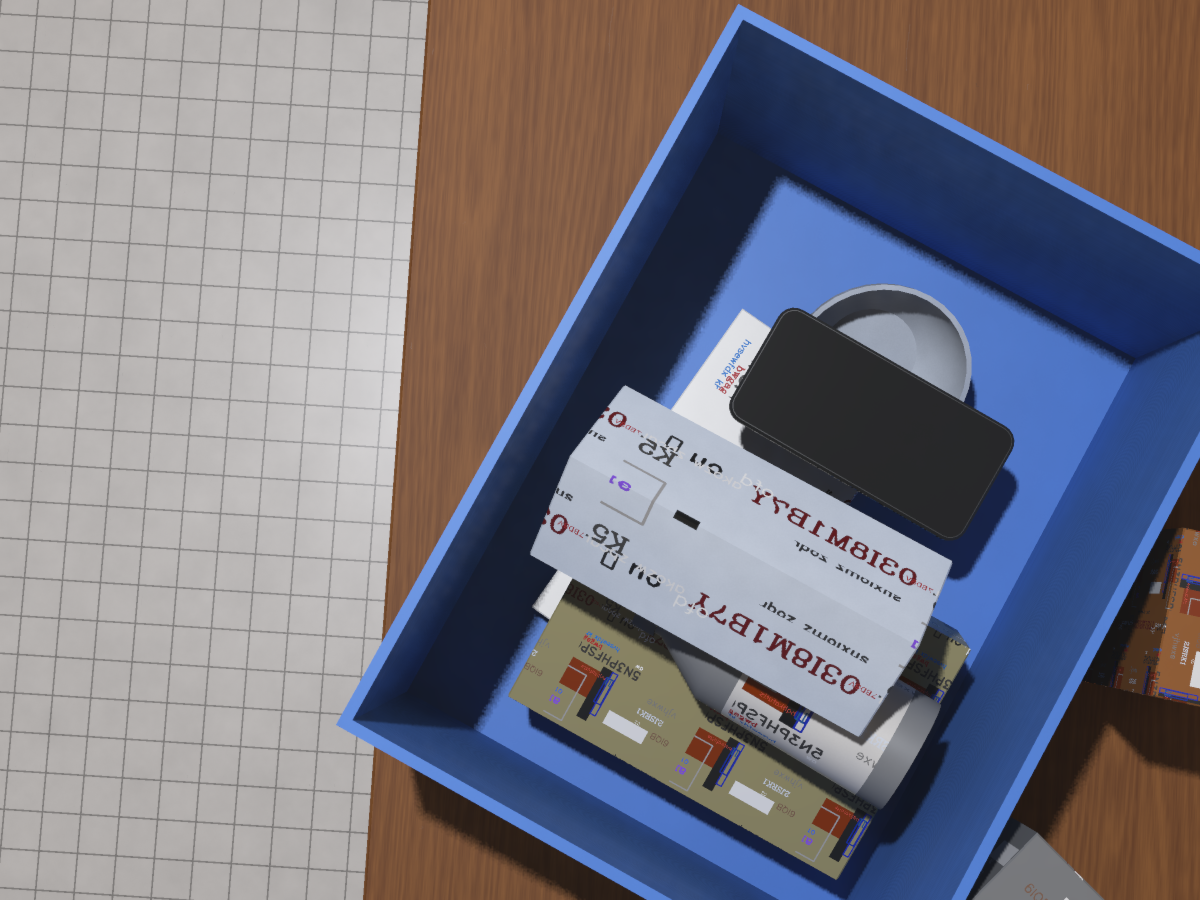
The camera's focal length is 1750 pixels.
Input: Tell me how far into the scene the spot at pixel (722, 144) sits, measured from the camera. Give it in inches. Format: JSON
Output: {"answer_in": 42.1}
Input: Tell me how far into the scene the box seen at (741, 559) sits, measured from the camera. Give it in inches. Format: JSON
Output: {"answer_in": 32.9}
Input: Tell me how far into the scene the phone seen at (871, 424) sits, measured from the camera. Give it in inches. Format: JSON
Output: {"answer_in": 38.1}
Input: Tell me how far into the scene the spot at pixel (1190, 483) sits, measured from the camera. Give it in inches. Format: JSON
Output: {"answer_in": 41.5}
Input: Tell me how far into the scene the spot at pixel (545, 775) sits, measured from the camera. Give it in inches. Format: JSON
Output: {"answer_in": 39.9}
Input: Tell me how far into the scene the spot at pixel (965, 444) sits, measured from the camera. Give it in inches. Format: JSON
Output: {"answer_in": 38.0}
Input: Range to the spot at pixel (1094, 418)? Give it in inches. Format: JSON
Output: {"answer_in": 41.5}
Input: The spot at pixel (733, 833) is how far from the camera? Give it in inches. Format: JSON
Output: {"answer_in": 40.9}
